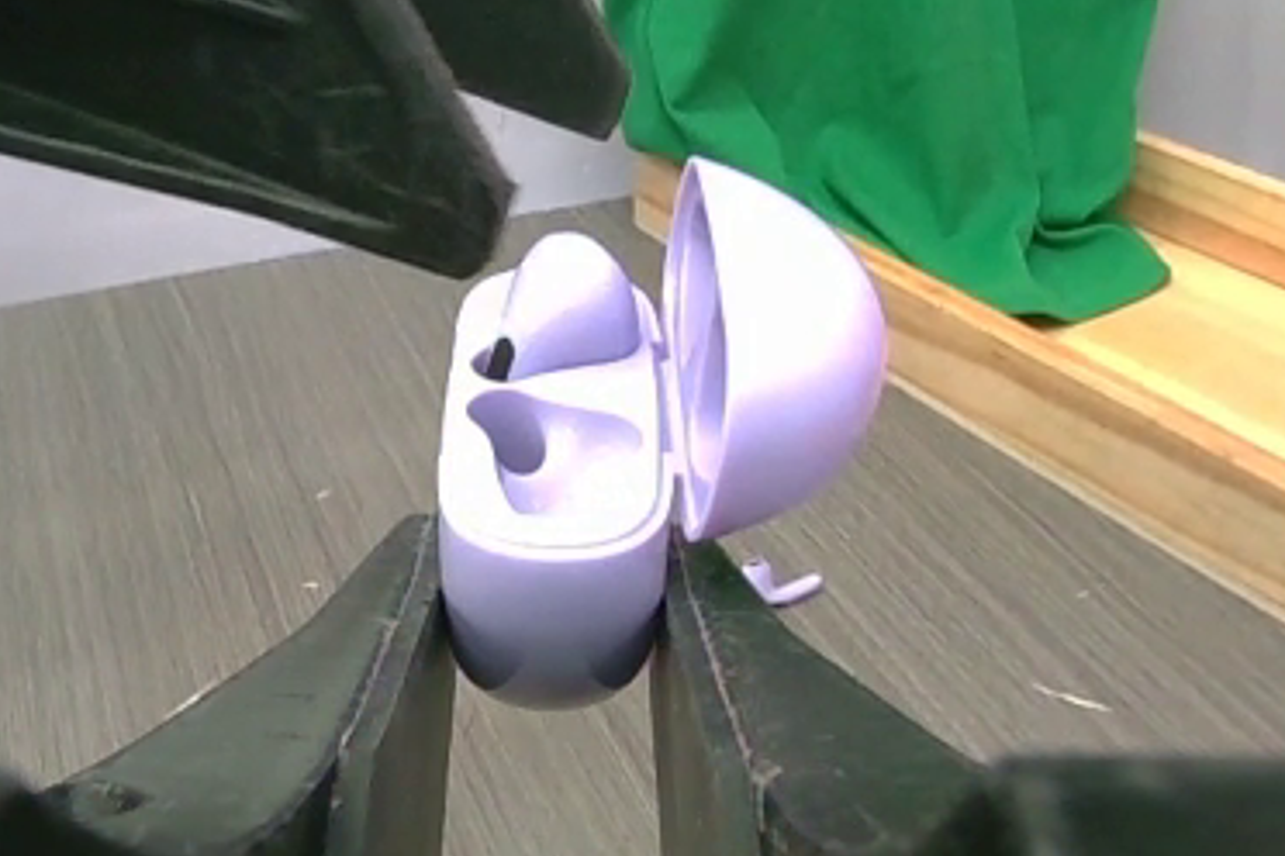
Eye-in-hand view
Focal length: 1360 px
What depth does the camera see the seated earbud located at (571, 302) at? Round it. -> 5 in
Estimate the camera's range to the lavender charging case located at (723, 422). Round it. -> 4 in
